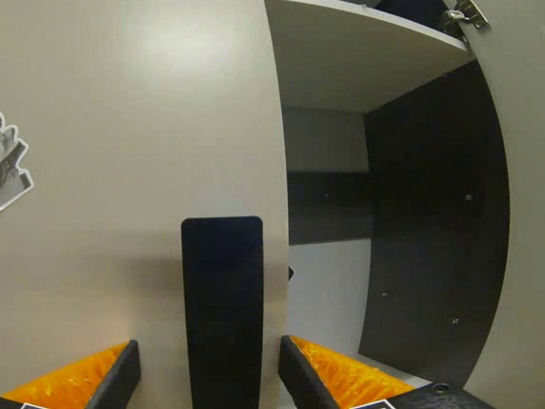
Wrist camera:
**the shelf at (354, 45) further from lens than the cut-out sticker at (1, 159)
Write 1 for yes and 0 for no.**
1

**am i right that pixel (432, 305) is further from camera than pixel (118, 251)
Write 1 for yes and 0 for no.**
1

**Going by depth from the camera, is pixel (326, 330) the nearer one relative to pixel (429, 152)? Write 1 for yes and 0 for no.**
0

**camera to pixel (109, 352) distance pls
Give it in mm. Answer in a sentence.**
From the look of it, pixel (109, 352) is 111 mm from the camera.

